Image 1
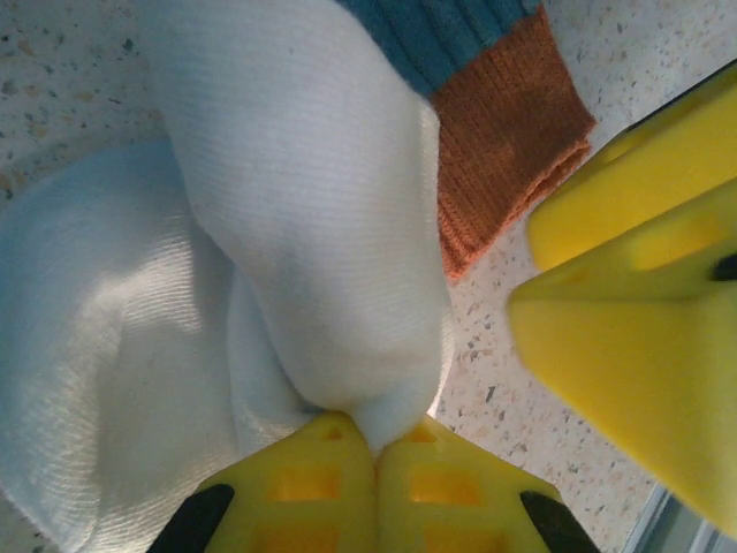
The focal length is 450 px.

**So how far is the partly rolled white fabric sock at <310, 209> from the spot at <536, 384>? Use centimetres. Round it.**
12

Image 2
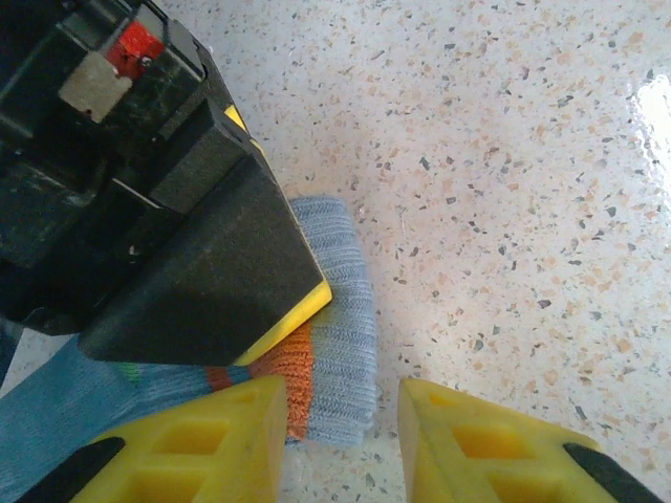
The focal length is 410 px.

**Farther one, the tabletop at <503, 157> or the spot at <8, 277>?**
tabletop at <503, 157>

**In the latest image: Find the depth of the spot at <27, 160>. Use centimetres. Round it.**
6

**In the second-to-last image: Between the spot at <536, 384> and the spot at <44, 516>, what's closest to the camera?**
spot at <44, 516>

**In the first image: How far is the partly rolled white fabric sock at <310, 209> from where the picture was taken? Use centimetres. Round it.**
6

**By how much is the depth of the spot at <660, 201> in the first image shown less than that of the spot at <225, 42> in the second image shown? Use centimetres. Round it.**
11

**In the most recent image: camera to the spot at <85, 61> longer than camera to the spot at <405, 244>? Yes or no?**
No.

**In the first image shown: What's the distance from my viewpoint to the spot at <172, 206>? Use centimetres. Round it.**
9

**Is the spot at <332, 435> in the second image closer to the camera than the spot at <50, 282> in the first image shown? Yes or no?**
No.

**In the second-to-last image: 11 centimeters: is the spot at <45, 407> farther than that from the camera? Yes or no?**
No.

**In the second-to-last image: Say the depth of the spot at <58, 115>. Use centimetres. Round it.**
9

